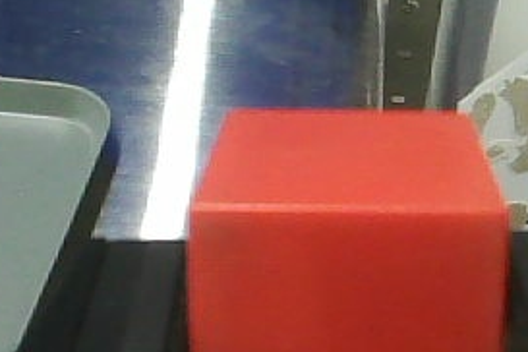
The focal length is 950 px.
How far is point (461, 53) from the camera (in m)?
0.94
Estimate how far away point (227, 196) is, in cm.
9.9
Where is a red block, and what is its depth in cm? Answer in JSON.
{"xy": [349, 242], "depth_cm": 9.8}
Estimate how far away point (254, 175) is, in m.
0.10
